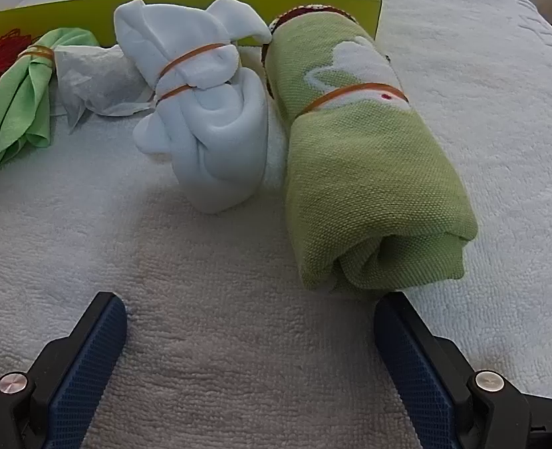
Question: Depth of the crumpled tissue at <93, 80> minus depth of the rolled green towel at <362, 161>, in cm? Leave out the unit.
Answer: 4.9

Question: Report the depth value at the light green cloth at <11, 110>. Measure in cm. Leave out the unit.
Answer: 14.8

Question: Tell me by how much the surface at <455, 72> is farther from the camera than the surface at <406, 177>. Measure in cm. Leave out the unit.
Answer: 10.5

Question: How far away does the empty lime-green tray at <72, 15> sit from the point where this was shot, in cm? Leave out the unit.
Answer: 18.5

